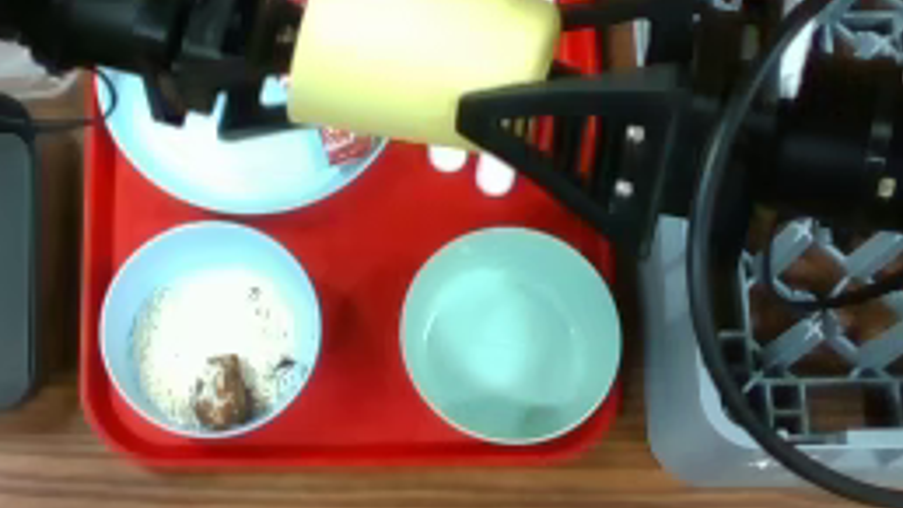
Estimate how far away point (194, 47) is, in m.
0.561
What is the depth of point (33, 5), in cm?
60.1
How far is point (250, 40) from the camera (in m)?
0.566
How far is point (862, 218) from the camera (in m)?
0.539
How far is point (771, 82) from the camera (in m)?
0.513
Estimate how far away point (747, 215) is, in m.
0.518
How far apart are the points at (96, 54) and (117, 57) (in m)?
0.009
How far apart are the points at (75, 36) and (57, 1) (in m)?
0.015
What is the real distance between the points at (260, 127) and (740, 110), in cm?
21.2
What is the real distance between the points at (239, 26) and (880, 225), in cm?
23.1
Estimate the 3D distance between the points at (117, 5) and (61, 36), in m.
0.028
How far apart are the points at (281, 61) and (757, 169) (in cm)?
16.8
